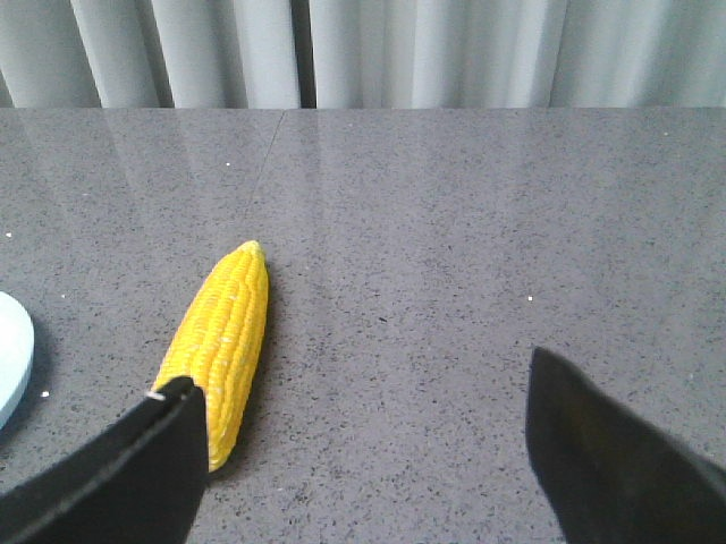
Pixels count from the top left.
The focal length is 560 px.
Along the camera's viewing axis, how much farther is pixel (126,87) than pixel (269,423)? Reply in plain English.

The extra depth of pixel (126,87) over pixel (269,423) is 36.3 centimetres.

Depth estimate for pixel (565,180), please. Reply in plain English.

The distance between the camera and pixel (565,180) comes out to 51.9 centimetres.

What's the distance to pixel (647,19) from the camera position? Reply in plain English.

Seen from the camera, pixel (647,19) lies at a depth of 59.4 centimetres.

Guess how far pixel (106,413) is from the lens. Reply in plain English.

The distance between the camera and pixel (106,413) comes out to 32.2 centimetres.

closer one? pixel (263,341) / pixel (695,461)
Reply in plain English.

Of pixel (263,341) and pixel (695,461), nearest the camera position is pixel (695,461).

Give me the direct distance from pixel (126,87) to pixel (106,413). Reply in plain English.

From pixel (126,87) to pixel (106,413) it is 48.2 centimetres.

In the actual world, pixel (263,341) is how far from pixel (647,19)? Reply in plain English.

The distance from pixel (263,341) to pixel (647,19) is 52.9 centimetres.

